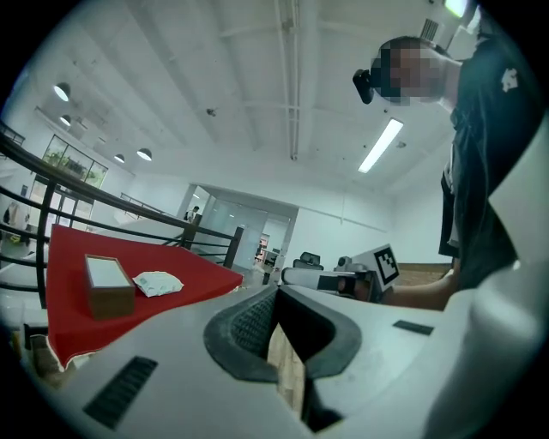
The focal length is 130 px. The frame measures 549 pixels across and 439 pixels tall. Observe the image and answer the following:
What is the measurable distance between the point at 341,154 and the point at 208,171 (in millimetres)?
3831

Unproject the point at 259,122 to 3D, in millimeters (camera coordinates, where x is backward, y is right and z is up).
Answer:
(-2680, -411, 2378)

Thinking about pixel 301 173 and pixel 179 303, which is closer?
pixel 179 303

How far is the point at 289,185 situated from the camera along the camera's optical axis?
3.240 meters

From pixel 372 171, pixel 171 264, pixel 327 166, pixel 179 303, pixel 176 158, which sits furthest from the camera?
pixel 176 158

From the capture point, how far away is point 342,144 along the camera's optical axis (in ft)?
7.976

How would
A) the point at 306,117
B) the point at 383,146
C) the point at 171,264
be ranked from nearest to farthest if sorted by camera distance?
the point at 171,264 < the point at 383,146 < the point at 306,117

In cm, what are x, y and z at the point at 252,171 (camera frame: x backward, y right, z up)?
(-344.9, -66.6, 137.3)

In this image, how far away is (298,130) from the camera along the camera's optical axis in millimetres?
2391

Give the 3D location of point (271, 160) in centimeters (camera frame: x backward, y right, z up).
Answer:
(-345.9, -14.0, 168.0)

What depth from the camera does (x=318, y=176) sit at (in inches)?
126.91

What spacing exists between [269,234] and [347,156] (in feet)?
13.156

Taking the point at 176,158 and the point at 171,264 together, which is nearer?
the point at 171,264

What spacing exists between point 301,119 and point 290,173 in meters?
1.407

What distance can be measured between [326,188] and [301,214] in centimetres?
96.7

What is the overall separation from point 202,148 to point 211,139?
24.44 inches

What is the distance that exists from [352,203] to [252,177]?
270.0 centimetres

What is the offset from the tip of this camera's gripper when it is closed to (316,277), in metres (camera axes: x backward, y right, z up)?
(-0.065, 0.050, -0.031)

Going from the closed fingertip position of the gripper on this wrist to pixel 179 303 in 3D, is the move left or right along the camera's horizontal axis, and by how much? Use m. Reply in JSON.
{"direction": "left", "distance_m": 0.405}

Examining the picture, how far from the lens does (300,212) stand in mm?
3087

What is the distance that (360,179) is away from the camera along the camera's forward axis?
9.903ft

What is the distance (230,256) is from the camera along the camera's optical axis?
9.564 feet

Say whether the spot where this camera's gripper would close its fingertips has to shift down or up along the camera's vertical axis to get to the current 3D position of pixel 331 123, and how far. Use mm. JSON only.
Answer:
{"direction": "up", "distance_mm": 1952}

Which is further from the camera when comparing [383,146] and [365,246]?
[365,246]

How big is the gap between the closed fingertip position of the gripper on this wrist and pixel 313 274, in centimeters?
8.6

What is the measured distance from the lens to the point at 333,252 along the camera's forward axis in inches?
110.44

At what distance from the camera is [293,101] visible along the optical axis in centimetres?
176.9
